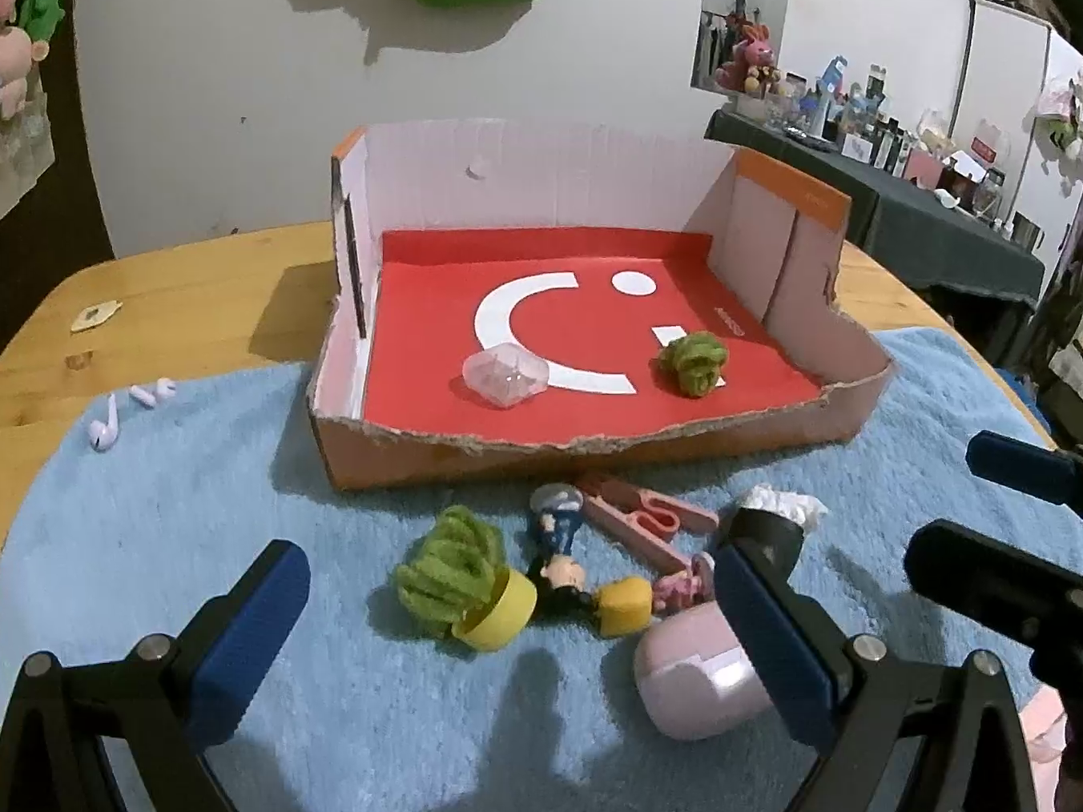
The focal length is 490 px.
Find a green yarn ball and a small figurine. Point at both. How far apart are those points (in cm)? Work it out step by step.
Green yarn ball: at (694, 364), depth ≈ 23.8 cm
Small figurine: at (562, 552), depth ≈ 17.1 cm
Difference across the image ≈ 10.5 cm
Depth difference = 23.8 - 17.1 = 6.7 cm
Distance = √(difference across the image² + depth difference²) = √(10.5² + 6.7²) = 12.5 cm
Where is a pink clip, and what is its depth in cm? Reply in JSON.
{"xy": [638, 516], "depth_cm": 18.4}
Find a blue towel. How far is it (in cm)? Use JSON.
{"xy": [190, 528], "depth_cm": 17.6}
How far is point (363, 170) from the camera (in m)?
0.279
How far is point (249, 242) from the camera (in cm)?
40.5
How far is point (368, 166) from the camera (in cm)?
29.0
